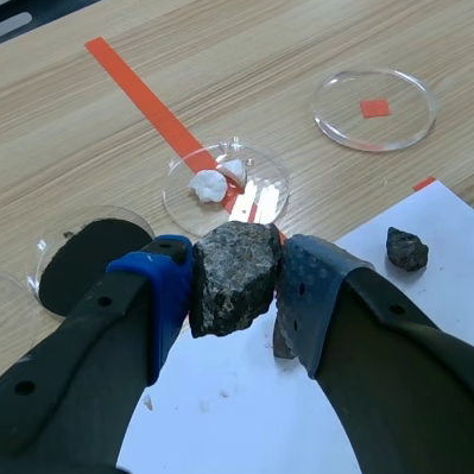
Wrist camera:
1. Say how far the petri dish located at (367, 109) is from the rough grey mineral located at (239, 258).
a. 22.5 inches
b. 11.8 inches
b
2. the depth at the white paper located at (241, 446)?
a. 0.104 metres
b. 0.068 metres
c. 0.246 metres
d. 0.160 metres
c
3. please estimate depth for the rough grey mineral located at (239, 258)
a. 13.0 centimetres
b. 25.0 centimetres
a
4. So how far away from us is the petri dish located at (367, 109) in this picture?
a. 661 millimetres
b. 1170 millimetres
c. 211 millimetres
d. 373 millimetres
d
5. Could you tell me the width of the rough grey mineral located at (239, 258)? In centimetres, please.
2.3 centimetres
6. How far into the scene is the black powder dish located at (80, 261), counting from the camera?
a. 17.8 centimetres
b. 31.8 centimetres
b
